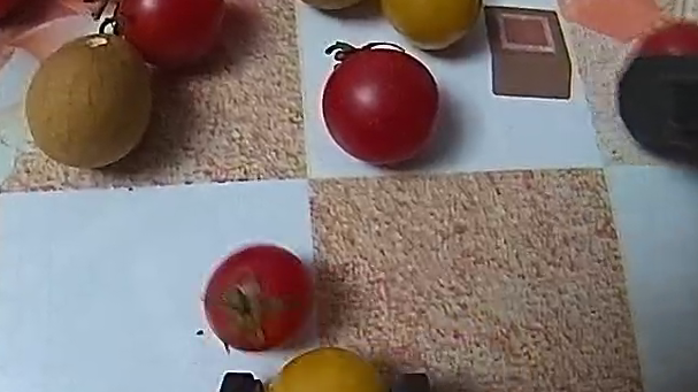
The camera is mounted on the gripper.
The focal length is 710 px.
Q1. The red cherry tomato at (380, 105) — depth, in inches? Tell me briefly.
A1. The estimated depth of the red cherry tomato at (380, 105) from the camera is 5.2 inches.

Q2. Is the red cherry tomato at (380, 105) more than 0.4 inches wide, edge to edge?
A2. yes

